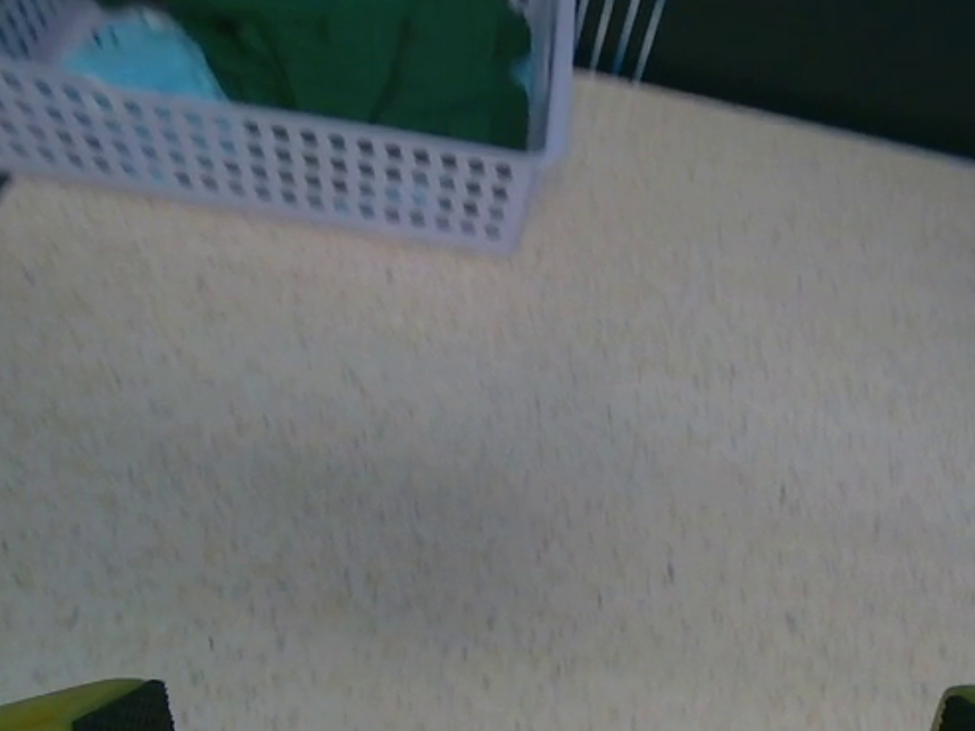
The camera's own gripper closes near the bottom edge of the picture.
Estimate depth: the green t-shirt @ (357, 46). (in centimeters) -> 43.9 cm
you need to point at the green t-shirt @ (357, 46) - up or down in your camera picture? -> up
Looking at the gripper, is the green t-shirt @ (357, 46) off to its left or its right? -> left
